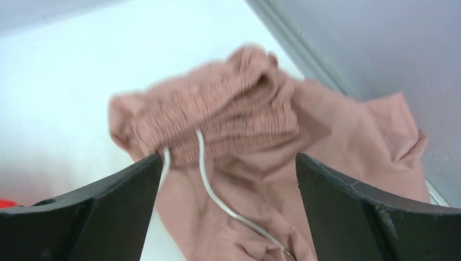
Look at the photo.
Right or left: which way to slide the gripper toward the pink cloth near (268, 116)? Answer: Pretty sure it's right.
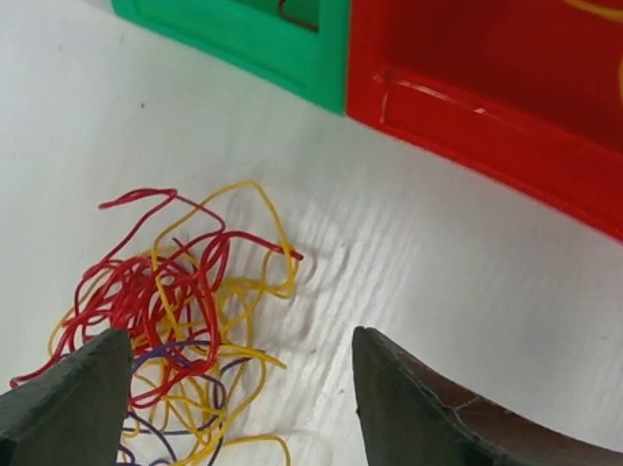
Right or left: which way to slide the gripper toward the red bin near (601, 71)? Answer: Pretty sure it's right.
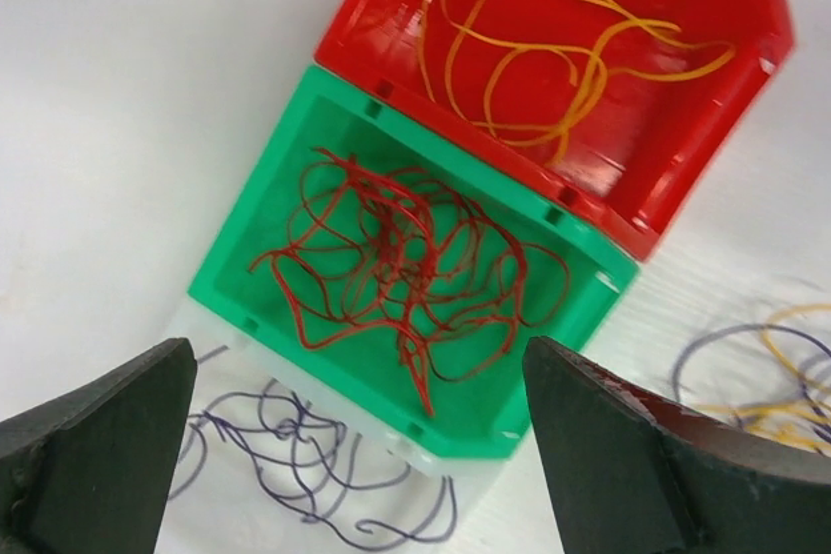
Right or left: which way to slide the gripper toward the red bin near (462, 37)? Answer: Pretty sure it's right.
